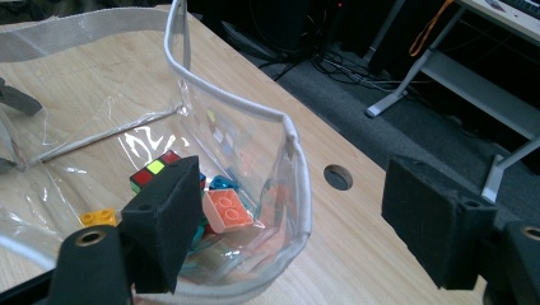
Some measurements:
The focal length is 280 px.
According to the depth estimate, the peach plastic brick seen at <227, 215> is 0.262 m from the camera.
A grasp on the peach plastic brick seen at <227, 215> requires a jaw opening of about 0.035 m.
